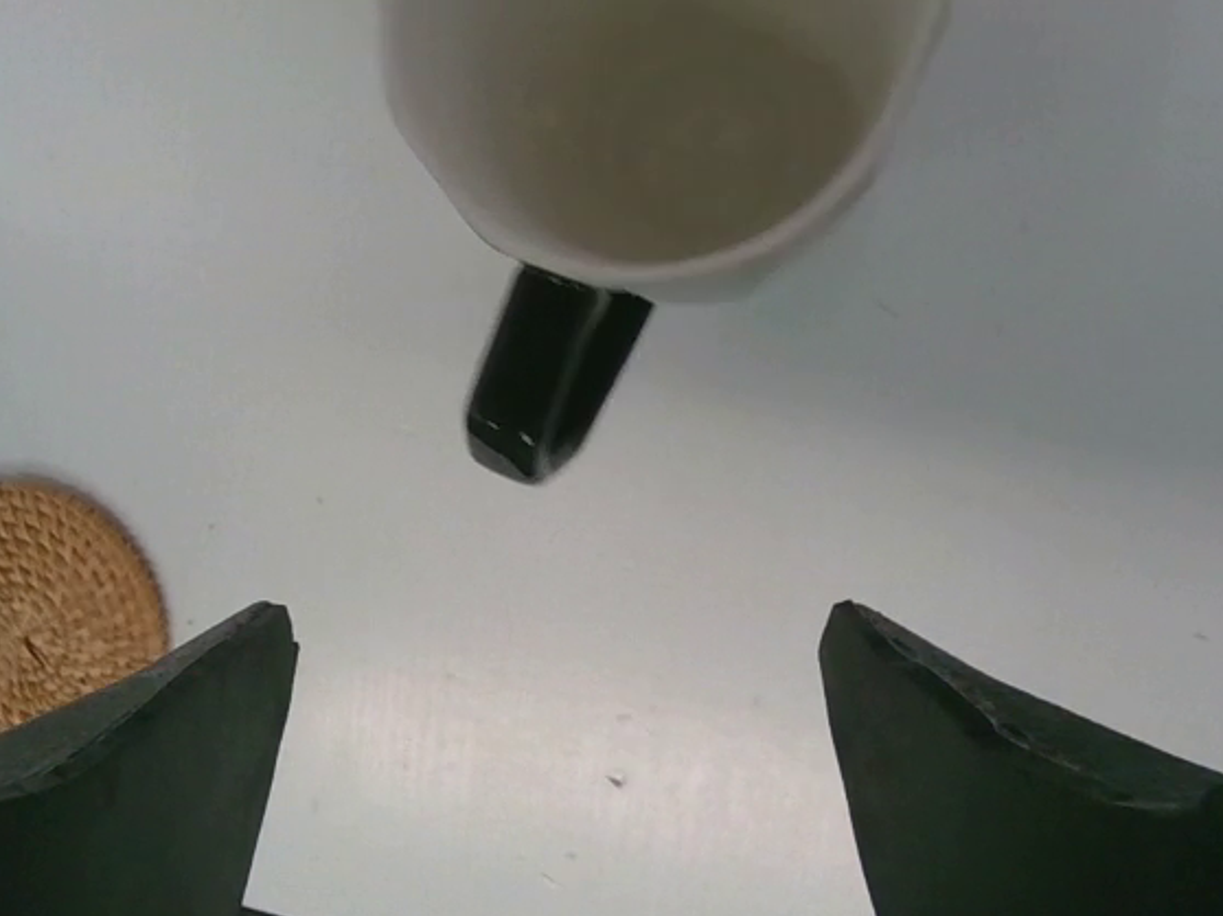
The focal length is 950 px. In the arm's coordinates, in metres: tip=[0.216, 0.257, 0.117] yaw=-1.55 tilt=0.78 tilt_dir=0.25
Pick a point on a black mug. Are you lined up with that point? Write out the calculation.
Black mug: pixel (663, 119)
Where the gripper would land if lowered vertically: (650, 519)
Gap right in the image ~ 0.002 m
Gap up in the image ~ 0.102 m
Image right, in the arm's axes = (cos(yaw), sin(yaw)) = (cos(-1.55), sin(-1.55)) = (0.021, -1.000)
Image up, in the arm's axes = (-sin(yaw), cos(yaw)) = (1.000, 0.021)
Move = gap right * image right + gap up * image up = 0.002 * (0.021, -1.000) + 0.102 * (1.000, 0.021) = (0.102, 0.000) m
Target = tip + move = (0.216, 0.257) + (0.102, 0.000) = (0.318, 0.257) m
Length of the move = sqrt(0.102**2 + 0.000**2) = 0.102 m
Lined up (within 0.02 m)? 0.102 >= 0.02, so no
